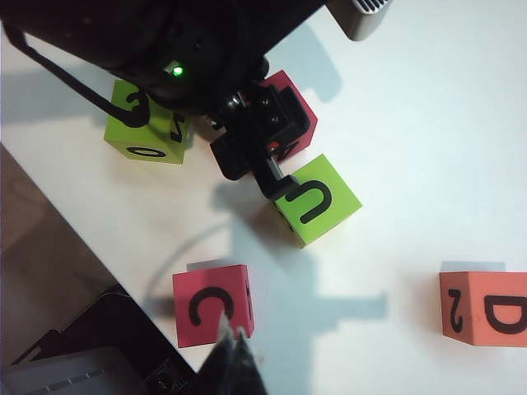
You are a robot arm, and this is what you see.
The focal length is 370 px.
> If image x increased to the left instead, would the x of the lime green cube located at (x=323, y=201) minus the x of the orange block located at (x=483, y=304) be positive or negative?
positive
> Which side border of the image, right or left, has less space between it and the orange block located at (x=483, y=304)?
right
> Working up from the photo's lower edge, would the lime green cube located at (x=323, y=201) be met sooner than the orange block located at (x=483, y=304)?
no
